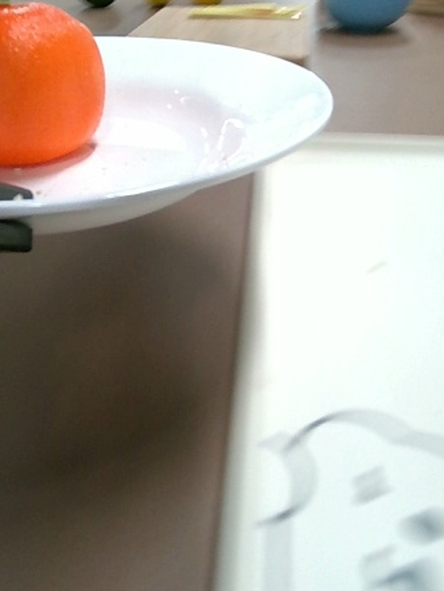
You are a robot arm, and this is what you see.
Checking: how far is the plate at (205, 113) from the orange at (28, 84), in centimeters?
Approx. 9.1 centimeters.
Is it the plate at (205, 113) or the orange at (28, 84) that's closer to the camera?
The orange.
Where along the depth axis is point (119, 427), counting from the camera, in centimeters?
Approx. 19.7 centimeters.
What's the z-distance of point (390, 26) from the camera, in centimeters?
Approx. 75.5 centimeters.
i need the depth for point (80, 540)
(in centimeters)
Approx. 16.3 centimeters.
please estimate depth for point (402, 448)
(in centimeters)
Approx. 19.1 centimeters.
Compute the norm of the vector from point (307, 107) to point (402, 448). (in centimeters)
Approx. 13.7 centimeters.
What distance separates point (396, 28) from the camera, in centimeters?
Approx. 73.8 centimeters.
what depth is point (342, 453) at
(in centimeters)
Approx. 18.8 centimeters.
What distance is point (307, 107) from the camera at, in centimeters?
Approx. 21.5 centimeters.
